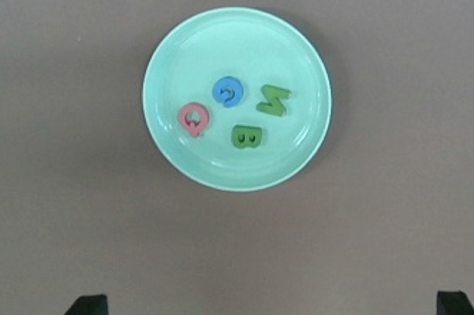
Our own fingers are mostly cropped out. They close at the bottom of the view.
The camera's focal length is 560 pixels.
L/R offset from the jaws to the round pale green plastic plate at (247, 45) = left by 2.0 inches
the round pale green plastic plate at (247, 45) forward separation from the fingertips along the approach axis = 17.2 inches
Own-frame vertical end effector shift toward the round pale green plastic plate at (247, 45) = up
